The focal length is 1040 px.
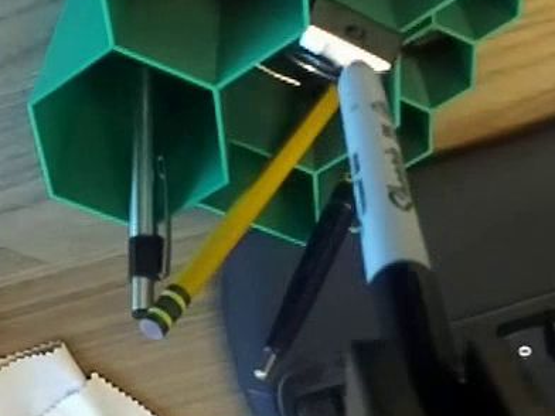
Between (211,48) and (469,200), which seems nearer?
(211,48)

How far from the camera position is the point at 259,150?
0.31 meters

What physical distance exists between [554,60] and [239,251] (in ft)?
0.44

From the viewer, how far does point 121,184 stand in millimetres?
311

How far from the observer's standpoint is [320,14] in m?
0.27

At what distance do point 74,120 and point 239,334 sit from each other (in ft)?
0.45

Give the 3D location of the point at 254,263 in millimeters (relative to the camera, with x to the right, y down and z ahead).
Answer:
(-9, 22, 399)

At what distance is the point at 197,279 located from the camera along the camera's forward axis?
29.2 centimetres

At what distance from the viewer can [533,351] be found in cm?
38.3

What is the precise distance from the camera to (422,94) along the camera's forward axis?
0.32 metres

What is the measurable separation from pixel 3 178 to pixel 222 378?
12.6 cm

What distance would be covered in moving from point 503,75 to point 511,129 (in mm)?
22

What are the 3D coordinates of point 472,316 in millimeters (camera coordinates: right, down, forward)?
(72, 40, 383)

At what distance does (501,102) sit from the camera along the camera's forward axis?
1.230 feet

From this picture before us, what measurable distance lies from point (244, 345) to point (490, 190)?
0.379 ft

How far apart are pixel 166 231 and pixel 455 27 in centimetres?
10.5

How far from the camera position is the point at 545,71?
1.209 feet

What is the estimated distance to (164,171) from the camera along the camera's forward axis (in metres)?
0.30

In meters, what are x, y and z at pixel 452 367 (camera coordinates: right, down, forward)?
(0.028, 0.026, 0.168)
